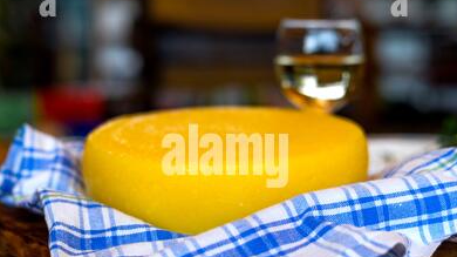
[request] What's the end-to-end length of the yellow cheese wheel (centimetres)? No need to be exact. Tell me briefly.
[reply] Probably 19 cm.
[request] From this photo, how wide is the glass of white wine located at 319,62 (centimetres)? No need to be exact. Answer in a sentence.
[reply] I'd say 8 cm.
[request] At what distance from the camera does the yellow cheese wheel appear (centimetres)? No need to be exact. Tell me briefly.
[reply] Roughly 74 cm.
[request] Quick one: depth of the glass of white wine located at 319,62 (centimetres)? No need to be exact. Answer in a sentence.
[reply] The camera is 100 cm from the glass of white wine located at 319,62.
